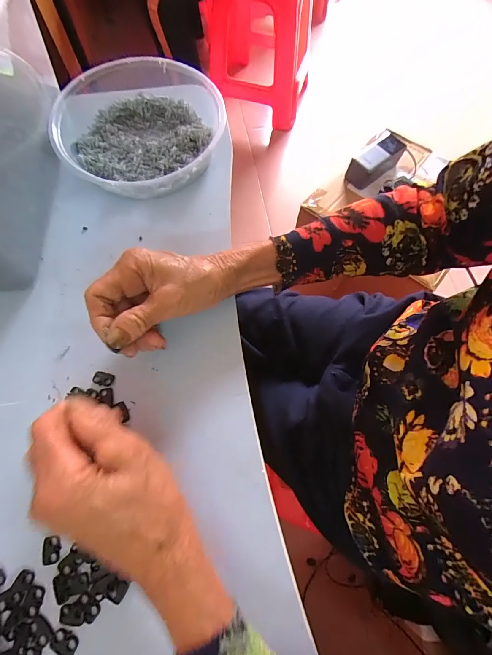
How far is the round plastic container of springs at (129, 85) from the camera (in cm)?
35.9
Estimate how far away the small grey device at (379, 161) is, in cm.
68.1
